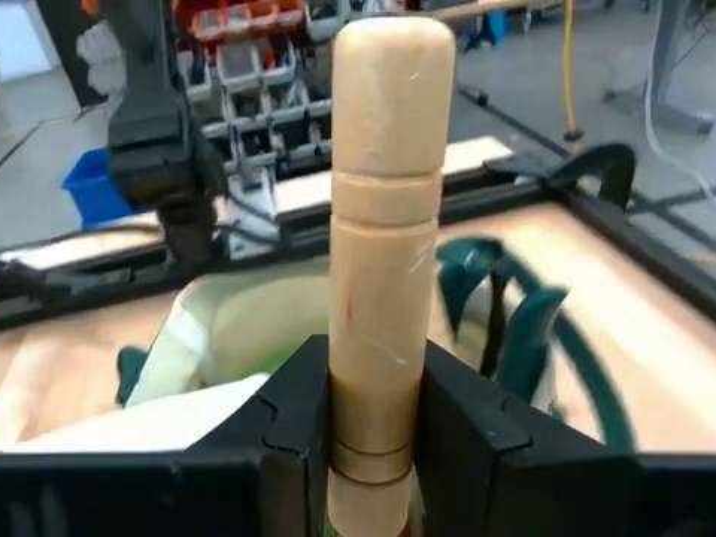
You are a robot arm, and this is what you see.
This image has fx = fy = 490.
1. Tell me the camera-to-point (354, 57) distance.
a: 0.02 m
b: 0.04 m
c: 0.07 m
c
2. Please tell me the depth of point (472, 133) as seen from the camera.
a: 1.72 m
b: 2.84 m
b
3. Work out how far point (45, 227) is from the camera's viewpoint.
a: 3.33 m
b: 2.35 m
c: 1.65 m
b
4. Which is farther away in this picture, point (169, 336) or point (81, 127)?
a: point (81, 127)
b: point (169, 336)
a
